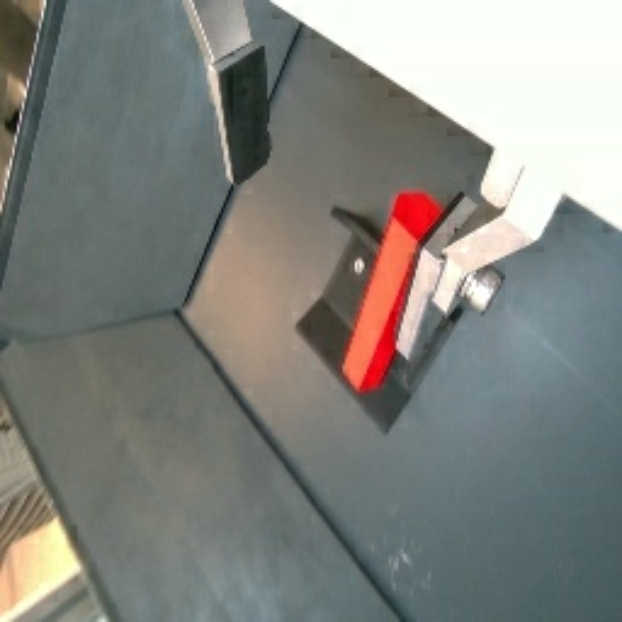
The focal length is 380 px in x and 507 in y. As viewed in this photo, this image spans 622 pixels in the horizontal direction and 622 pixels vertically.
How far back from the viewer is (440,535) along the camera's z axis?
1.206 ft

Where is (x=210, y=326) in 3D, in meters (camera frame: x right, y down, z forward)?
(-0.122, 0.016, 0.491)

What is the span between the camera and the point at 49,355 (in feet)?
1.596

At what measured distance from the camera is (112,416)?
45.6 centimetres

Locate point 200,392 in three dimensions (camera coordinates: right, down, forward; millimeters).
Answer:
(-129, 76, 471)

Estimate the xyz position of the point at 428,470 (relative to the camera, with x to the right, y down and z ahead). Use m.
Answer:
(0.122, 0.117, 0.369)

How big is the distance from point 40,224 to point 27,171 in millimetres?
46

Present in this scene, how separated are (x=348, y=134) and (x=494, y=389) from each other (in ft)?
0.759

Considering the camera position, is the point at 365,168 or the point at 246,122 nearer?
the point at 246,122

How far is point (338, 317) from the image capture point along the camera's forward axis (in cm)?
39.6

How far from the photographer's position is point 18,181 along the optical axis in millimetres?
424

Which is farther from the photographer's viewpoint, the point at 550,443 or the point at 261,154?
the point at 550,443

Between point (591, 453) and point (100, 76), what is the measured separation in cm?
52.9

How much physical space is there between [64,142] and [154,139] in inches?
3.77

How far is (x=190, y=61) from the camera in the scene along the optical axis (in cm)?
39.7

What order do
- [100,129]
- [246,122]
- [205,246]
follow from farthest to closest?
[205,246] → [100,129] → [246,122]

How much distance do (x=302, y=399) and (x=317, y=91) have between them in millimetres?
253

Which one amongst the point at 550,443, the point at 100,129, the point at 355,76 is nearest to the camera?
the point at 550,443

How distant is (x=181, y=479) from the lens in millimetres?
430

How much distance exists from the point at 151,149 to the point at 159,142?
0.035 ft

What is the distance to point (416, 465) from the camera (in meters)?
0.375

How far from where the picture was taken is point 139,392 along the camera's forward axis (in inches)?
18.46

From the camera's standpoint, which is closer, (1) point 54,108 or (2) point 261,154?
(2) point 261,154
